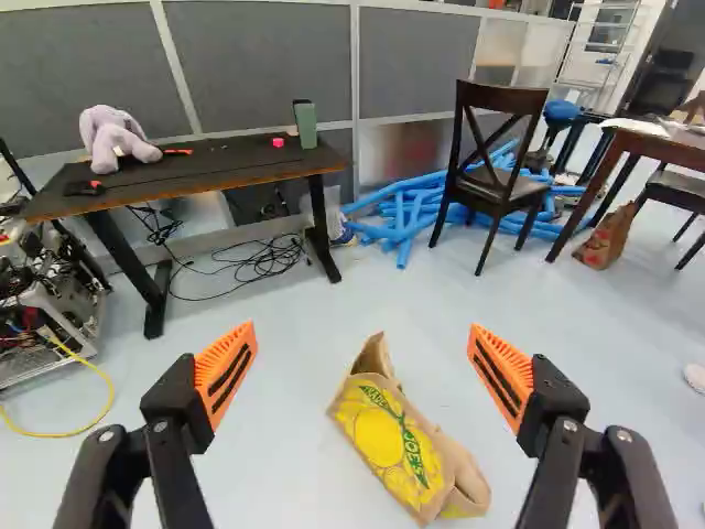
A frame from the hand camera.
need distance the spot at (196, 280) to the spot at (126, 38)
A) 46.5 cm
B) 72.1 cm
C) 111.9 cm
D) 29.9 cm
C
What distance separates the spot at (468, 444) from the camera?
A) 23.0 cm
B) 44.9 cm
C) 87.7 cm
C
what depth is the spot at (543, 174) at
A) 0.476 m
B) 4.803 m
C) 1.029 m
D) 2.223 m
D
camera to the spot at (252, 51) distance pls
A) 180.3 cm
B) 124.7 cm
B
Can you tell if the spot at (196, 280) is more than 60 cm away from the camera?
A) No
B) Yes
B
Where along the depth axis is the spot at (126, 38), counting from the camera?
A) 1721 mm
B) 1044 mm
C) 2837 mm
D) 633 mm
B
